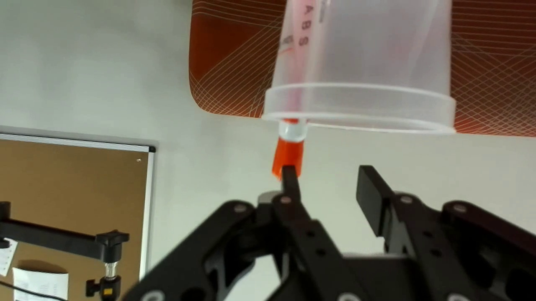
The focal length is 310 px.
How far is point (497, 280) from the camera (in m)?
0.11
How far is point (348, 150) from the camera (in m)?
1.01
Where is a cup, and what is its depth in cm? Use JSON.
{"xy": [376, 62], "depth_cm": 11.2}
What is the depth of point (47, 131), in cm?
111.3
